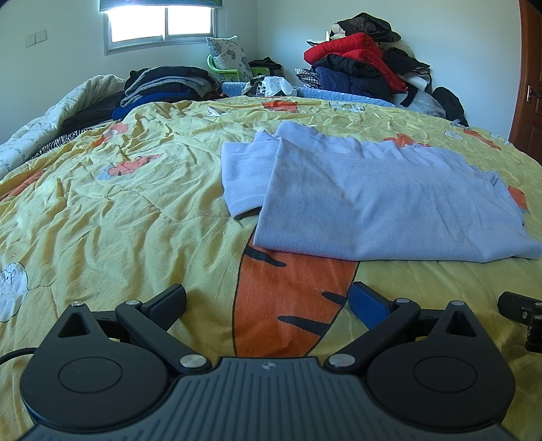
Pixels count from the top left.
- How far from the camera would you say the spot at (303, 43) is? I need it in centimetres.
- roughly 201 centimetres
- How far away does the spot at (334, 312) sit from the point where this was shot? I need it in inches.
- roughly 5 inches
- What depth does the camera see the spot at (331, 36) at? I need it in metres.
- roughly 1.58 metres
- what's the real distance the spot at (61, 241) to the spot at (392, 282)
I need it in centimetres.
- roughly 28 centimetres
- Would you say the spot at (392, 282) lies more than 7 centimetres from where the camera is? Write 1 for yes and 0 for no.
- 1
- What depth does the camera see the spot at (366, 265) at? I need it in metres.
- roughly 0.17 metres
